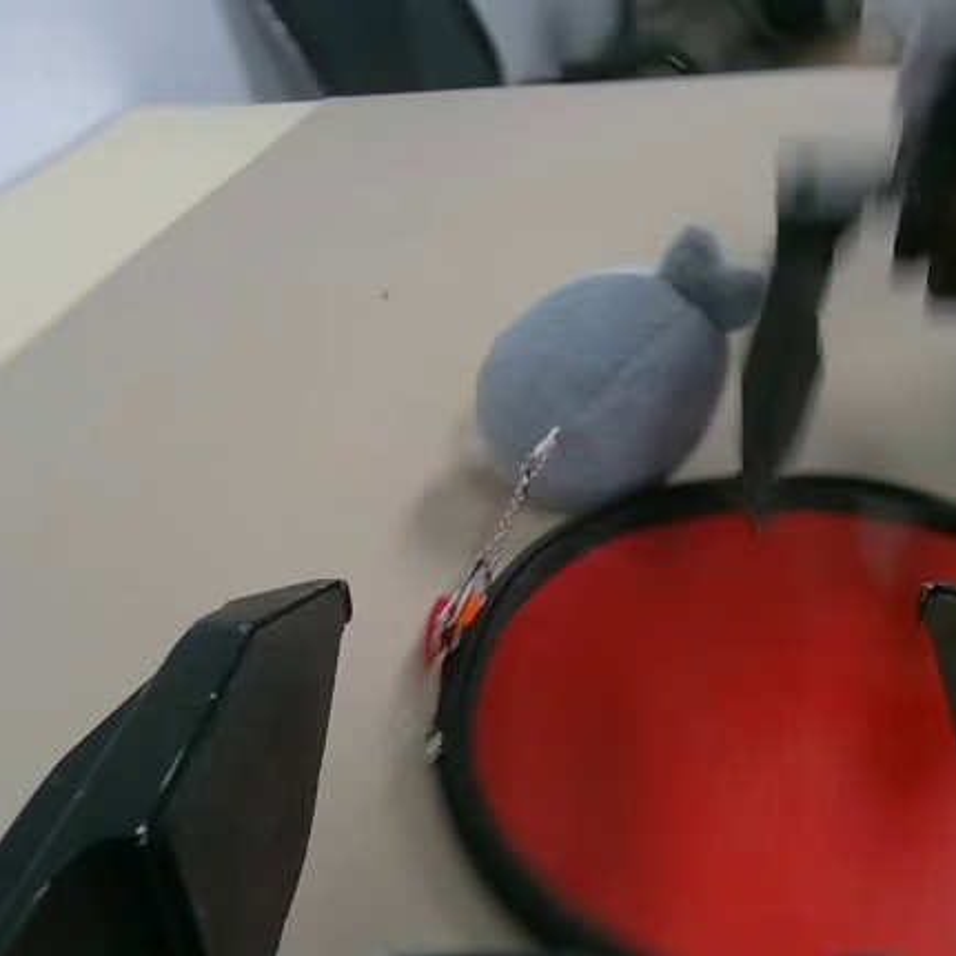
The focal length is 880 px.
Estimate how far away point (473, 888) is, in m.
0.207
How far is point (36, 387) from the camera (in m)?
0.413
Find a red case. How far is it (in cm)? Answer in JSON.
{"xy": [744, 733], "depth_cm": 21.8}
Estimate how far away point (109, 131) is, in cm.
72.7
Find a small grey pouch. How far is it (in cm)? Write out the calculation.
Pixel: (611, 375)
Endpoints: (585, 275), (673, 471)
Apparent span = √((673 − 585)² + (471 − 275)²) = 215 px
Actual span ≈ 6.9 cm
Depth = focal length × actual span ÷ apparent span = 880 × 6.9 ÷ 215 = 28.2 cm
